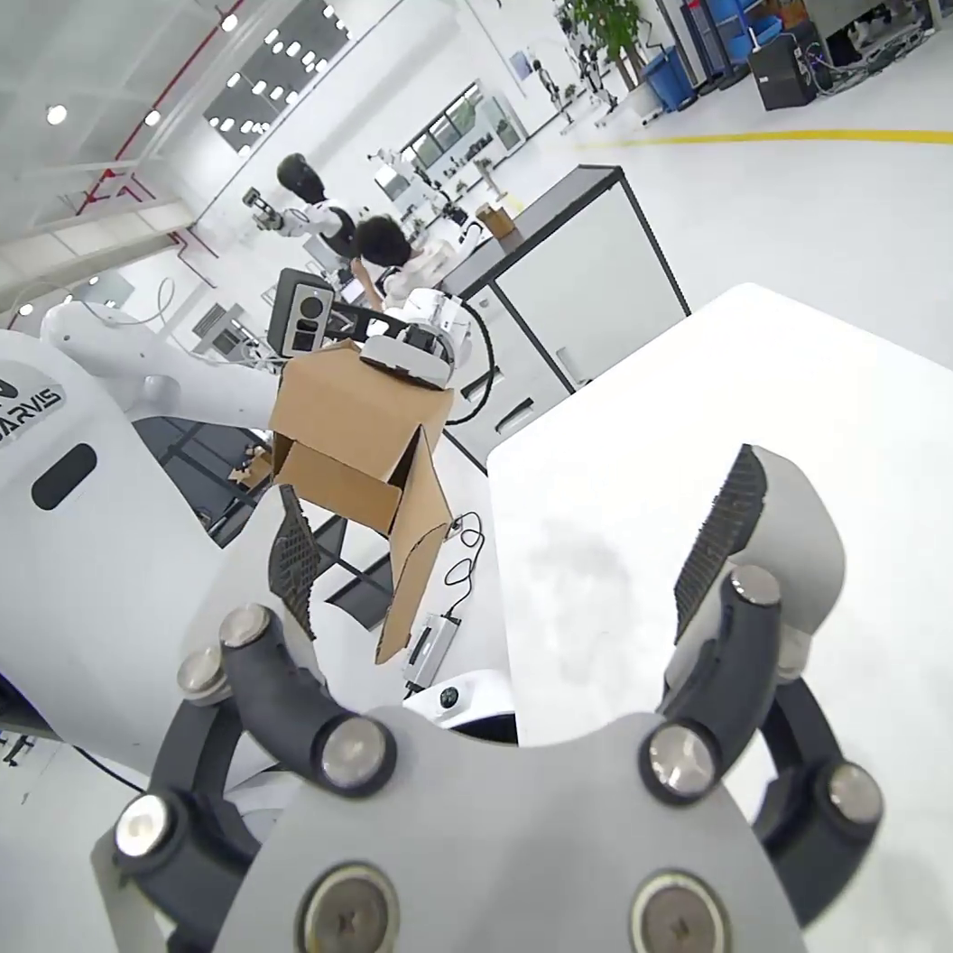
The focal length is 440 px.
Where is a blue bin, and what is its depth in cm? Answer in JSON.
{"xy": [662, 74], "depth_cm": 404.5}
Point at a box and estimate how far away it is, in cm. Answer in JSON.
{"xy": [357, 435], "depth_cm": 24.1}
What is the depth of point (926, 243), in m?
1.351
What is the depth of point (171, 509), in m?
0.406
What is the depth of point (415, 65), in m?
5.053
